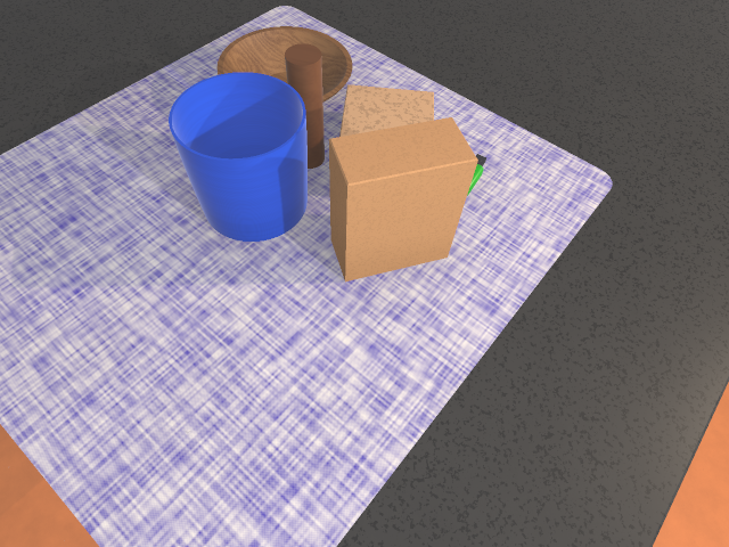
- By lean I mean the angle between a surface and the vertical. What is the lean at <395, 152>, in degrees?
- 90°
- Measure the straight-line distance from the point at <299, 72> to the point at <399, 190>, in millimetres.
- 111 mm
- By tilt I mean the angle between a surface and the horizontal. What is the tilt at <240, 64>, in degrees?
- 43°
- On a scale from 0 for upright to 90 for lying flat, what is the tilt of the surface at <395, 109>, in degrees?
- 90°
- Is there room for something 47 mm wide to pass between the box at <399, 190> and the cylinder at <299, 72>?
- yes
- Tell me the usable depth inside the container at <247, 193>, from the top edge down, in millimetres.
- 75 mm
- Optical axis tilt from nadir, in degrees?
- 34°
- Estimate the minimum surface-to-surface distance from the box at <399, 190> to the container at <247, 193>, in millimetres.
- 25 mm
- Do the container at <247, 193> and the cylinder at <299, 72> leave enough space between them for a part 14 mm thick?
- no
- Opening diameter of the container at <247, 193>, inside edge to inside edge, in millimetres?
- 76 mm
